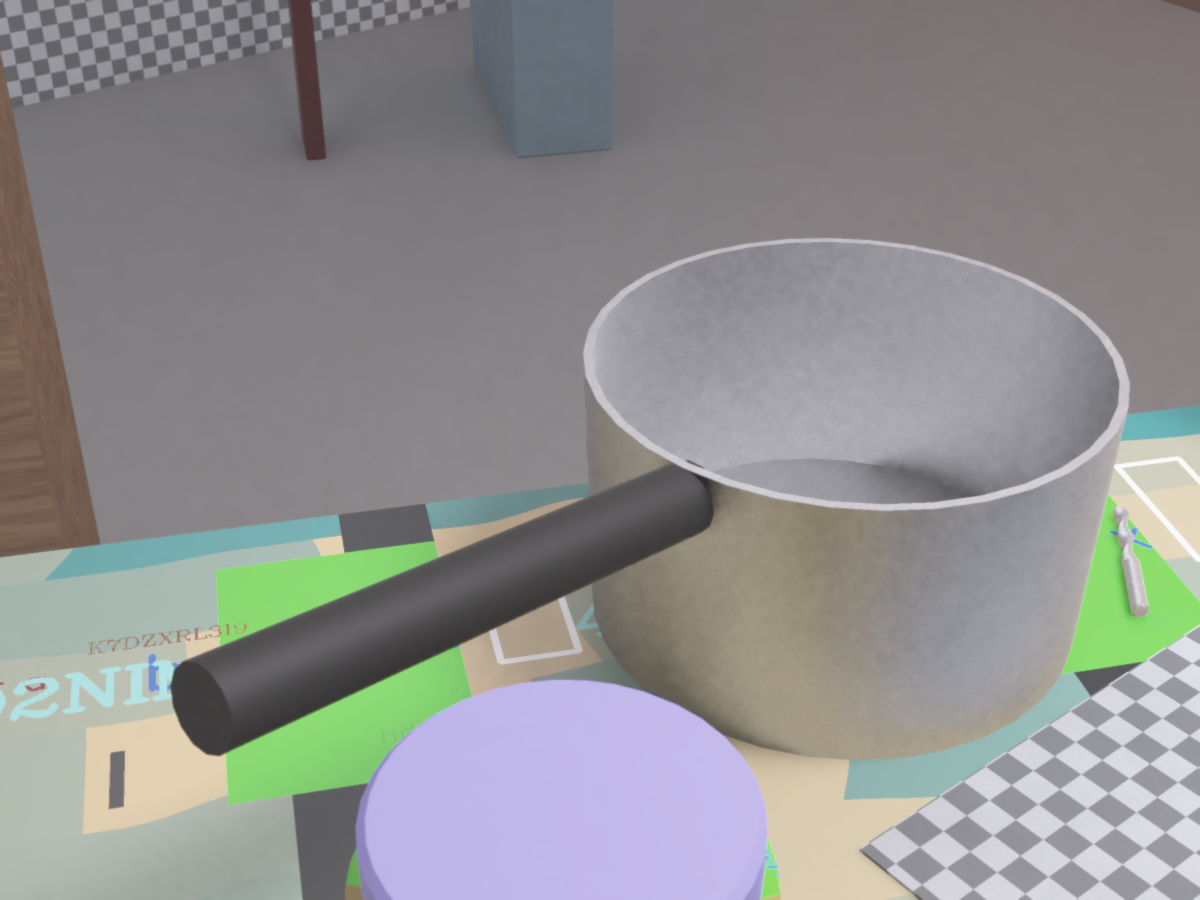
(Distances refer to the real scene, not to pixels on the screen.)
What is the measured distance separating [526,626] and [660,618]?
6.7cm

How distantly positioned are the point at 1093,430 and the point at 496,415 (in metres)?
1.660

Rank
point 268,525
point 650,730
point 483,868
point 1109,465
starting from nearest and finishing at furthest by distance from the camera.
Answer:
point 483,868, point 650,730, point 1109,465, point 268,525

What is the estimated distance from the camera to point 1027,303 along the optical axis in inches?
22.40

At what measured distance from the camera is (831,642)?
483 mm

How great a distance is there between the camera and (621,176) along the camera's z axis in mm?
2818

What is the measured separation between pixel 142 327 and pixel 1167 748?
6.746 feet

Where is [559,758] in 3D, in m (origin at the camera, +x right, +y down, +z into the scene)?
(-0.008, 0.064, 0.345)

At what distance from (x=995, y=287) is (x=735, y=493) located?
16.5cm

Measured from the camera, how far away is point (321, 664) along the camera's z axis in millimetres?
369

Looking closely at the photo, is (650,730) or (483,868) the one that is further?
(650,730)

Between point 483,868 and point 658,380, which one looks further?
point 658,380

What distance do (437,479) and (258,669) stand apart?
1.696 meters

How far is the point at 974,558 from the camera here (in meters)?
0.469

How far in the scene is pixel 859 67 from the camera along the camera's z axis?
3257 mm

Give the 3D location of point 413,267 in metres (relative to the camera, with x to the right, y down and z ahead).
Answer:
(-0.284, -0.278, 2.533)

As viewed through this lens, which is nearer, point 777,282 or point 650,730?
point 650,730

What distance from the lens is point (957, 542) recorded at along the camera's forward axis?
46.4 centimetres

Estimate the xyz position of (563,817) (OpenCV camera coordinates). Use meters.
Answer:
(-0.007, 0.073, 0.331)

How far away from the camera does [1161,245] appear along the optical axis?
2596 mm

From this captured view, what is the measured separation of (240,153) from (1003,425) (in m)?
2.483

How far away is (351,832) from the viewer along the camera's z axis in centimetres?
48.4

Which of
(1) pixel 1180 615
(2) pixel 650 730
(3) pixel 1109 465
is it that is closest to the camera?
(2) pixel 650 730
